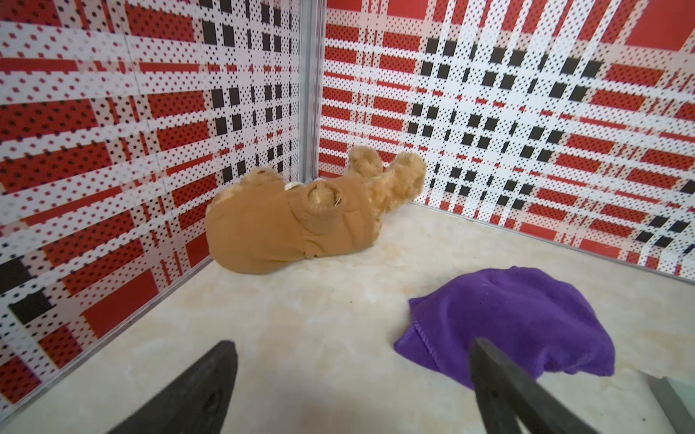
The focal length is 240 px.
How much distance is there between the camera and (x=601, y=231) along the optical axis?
474 millimetres

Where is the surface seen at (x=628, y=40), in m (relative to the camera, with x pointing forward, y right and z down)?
(0.357, 0.413, -0.240)

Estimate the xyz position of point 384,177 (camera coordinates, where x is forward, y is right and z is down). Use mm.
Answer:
(345, 52, -49)

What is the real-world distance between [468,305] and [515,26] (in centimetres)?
42.5

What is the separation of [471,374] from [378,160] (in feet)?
1.192

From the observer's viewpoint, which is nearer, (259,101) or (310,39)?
(259,101)

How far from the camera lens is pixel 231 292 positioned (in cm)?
28.1

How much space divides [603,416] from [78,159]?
1.683 feet

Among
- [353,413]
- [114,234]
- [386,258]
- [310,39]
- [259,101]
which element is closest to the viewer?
[353,413]

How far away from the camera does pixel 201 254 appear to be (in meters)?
0.370

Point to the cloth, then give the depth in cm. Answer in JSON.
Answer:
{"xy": [519, 319], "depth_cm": 21.2}

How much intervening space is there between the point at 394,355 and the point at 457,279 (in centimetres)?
10.2

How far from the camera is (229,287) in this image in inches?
11.29

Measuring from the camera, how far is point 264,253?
0.926ft

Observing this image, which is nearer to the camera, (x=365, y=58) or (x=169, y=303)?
(x=169, y=303)

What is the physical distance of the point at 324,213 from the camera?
0.831ft

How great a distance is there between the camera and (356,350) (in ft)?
0.791

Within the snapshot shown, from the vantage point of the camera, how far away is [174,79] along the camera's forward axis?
0.271 m
